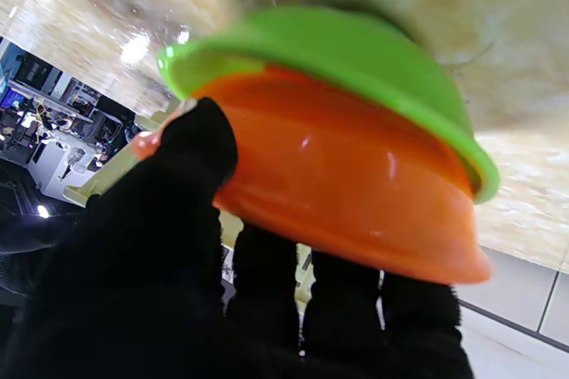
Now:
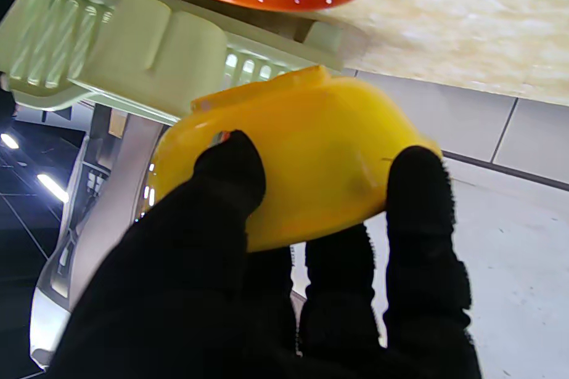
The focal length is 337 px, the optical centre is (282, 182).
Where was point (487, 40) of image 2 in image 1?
[527, 228]
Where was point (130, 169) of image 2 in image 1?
hidden
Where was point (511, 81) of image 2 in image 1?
[551, 258]
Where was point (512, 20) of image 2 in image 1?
[550, 221]
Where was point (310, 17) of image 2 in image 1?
hidden
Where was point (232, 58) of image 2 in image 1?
hidden
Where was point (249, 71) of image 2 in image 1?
hidden
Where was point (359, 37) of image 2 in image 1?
hidden
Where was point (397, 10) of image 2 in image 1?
hidden
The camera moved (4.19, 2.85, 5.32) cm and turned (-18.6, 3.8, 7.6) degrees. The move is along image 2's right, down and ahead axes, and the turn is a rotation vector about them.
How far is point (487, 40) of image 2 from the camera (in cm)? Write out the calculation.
Same point in image 1: (527, 228)
Lens distortion: small
Without the rotation = (527, 228) rotated by (18.6, -3.8, -7.6) degrees = (496, 87)
Disparity in y = 87 − 40 = 47 px
Pixels from centre = 87 − 182 = -95 px
Depth = (focal length × move down − pixels from centre × move ahead) ÷ disparity = (337 × 2.85 − (-95) × 5.32) ÷ 47 = (960.45 − (-505.4)) ÷ 47 = 1465.85 ÷ 47 = 31.2 cm
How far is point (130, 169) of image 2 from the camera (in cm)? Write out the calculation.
Same point in image 1: hidden, so can't triangulate
Depth ≈ 92.9 cm
